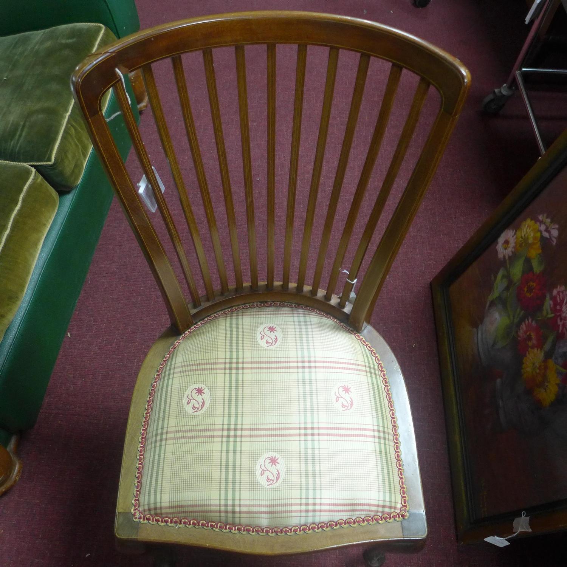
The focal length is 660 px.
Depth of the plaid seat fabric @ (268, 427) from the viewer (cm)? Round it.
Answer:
94
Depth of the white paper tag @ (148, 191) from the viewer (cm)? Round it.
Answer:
87
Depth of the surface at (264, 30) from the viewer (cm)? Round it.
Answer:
75
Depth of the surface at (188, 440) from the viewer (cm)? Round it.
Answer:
94
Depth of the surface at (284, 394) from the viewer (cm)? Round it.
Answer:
96
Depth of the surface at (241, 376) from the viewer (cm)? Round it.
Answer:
98
